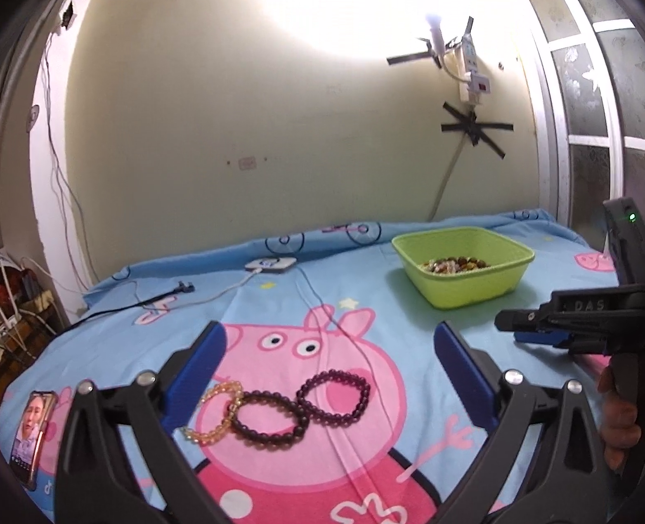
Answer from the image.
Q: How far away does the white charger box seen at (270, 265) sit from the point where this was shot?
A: I'd say 46.9 cm.
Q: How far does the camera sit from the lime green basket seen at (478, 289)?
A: 24.8 cm or so.
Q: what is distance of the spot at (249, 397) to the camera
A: Around 19.2 cm.
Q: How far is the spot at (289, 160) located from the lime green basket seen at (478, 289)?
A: Roughly 40.0 cm in a straight line.
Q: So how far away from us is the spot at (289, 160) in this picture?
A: Somewhere near 46.9 cm.
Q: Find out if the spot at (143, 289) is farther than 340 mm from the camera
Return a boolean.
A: true
